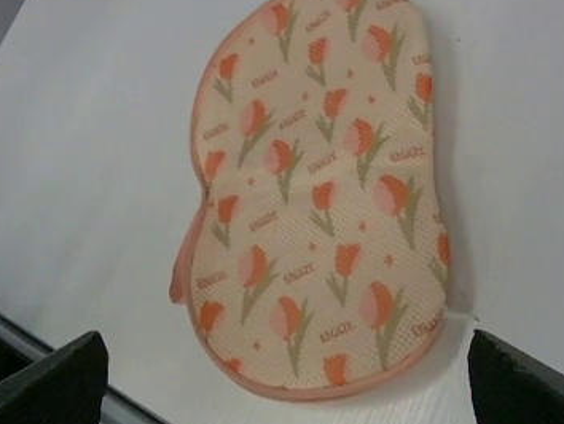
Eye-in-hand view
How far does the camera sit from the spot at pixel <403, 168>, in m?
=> 0.405 meters.
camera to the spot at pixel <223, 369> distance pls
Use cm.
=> 41.1 centimeters.
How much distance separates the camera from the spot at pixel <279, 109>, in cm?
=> 47.5 centimeters.
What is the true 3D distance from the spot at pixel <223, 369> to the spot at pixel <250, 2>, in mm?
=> 336 millimeters.
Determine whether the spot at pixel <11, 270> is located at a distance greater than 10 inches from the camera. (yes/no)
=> Yes.
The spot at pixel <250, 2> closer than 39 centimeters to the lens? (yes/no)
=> No.
